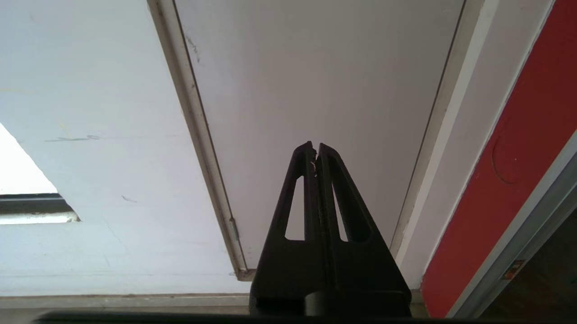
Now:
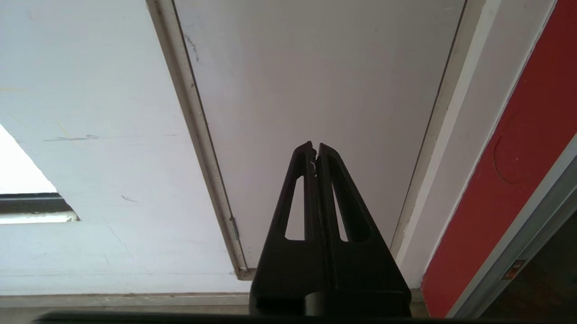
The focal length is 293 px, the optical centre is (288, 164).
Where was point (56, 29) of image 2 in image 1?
[57, 30]
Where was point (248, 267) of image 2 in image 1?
[248, 268]
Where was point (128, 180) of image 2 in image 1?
[129, 180]
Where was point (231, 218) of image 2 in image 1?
[231, 218]
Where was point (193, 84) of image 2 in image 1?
[193, 85]
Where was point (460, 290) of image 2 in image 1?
[459, 290]
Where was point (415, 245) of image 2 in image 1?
[414, 246]
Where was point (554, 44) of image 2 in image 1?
[552, 45]
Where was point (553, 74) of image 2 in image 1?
[550, 74]
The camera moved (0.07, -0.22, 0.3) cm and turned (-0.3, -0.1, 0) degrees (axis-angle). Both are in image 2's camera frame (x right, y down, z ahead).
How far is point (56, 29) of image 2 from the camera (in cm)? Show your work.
Match in image 1: (57, 30)
Lens distortion: small
Corrected for the turn = (57, 30) rotated by (0.3, 0.1, 0) degrees = (57, 28)
Disparity in x = 57 - 56 = 1 px, too small to triangulate
Depth by eye ≈ 50.1 cm
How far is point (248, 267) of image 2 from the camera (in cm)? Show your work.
Match in image 1: (248, 268)
Lens distortion: small
Corrected for the turn = (248, 268) rotated by (0.3, 0.1, 0) degrees = (249, 266)
Disparity in x = 249 - 248 = 1 px, too small to triangulate
Depth by eye ≈ 103.5 cm
